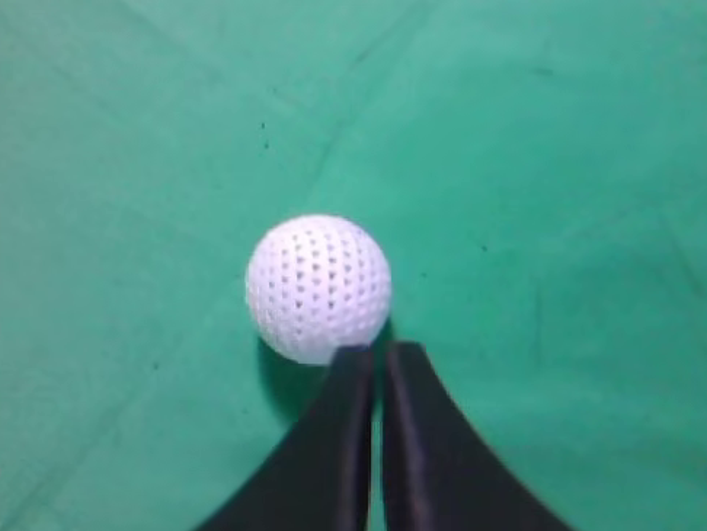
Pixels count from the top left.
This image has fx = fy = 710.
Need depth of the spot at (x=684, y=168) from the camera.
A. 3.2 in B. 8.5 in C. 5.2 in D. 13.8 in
B
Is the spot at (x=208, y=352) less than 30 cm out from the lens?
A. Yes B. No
A
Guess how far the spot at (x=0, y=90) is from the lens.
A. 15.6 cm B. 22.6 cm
B
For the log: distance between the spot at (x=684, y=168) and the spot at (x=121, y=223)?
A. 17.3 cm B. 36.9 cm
A
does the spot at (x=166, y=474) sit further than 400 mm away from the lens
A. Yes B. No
B
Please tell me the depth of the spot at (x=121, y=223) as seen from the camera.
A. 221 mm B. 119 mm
A
